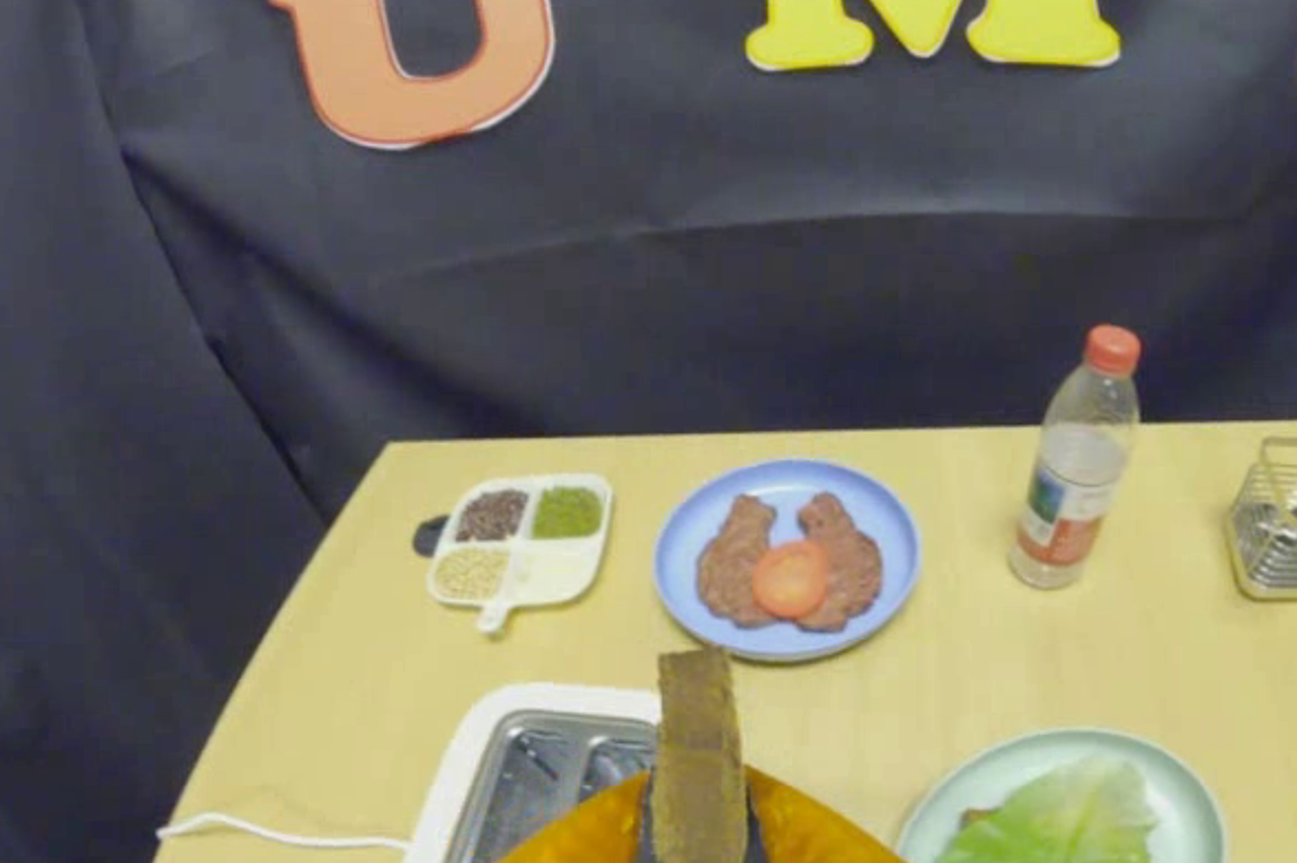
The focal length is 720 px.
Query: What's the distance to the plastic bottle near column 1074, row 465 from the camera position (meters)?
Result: 0.416 meters
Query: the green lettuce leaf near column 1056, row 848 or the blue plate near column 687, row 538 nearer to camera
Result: The green lettuce leaf
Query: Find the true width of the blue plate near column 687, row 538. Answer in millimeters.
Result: 210 millimeters
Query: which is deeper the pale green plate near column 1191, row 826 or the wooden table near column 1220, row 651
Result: The wooden table
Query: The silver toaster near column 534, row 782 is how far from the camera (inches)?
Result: 11.8 inches
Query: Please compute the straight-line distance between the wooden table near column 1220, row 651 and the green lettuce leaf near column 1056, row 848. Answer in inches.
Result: 9.0 inches
